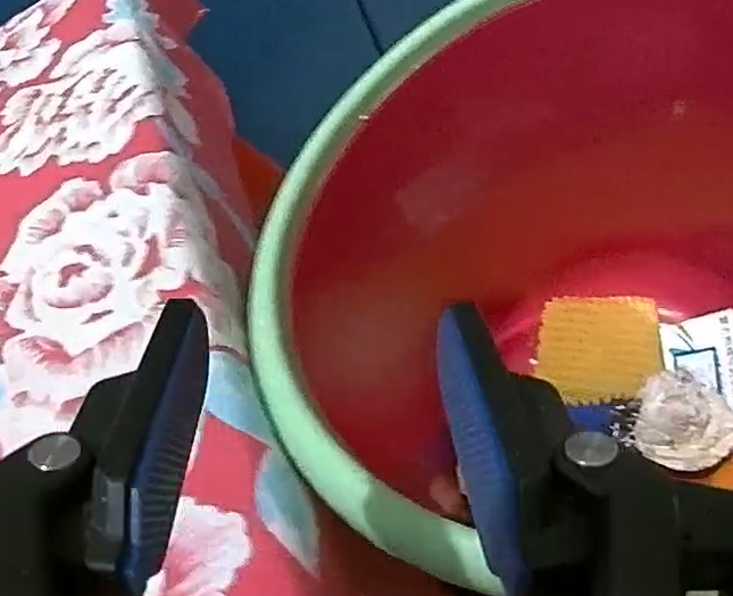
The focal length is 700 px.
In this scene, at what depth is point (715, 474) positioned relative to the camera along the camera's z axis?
33.4 cm

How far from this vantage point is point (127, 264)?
0.245 metres

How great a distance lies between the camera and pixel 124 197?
263 mm

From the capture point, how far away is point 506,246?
1.285 feet

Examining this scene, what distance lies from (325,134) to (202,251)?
7.3cm

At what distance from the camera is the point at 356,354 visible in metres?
0.298

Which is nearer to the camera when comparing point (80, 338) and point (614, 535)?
point (614, 535)

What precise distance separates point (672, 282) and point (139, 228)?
0.323 metres

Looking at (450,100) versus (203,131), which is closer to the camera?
(450,100)

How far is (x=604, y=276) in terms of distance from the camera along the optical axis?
0.431 m

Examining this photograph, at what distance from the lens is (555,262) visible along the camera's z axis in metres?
0.420

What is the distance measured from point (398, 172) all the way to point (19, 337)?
0.577 ft

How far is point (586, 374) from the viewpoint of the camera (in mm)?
410

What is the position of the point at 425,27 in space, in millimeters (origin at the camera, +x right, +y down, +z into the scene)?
(26, -115, 283)

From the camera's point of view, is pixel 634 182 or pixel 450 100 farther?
pixel 634 182

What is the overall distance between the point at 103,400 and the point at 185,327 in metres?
0.022

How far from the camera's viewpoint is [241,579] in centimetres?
17.4

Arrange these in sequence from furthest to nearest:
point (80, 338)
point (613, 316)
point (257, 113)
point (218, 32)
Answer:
1. point (257, 113)
2. point (218, 32)
3. point (613, 316)
4. point (80, 338)

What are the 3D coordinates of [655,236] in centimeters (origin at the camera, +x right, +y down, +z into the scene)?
(17.3, -3.1, 39.4)

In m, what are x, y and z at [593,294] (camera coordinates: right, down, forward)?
(0.146, 0.002, 0.436)

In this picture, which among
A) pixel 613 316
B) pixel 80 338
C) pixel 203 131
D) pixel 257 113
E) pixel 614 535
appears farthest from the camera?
pixel 257 113

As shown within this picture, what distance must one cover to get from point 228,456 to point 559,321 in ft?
0.952

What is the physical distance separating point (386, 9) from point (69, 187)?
24.33 inches
